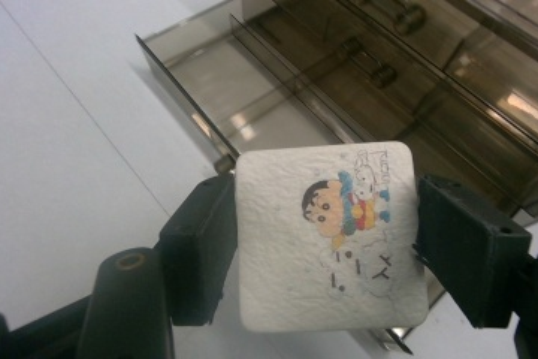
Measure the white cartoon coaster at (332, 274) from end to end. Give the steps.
Physical size ≈ 4.7 cm
Edges: (324, 147), (335, 328)
Apparent size = sqrt((335 - 324)^2 + (328 - 147)^2) = 181 px
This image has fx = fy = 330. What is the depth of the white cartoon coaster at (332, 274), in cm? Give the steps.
Distance from the camera = focal length * physical size / apparent size = 330 * 4.7 / 181 = 8.6 cm
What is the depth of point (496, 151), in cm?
15.5
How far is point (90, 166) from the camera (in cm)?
19.0
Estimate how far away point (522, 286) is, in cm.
6.3
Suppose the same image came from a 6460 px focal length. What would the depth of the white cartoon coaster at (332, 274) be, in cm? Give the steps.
Distance from the camera = focal length * physical size / apparent size = 6460 * 4.7 / 181 = 167.7 cm
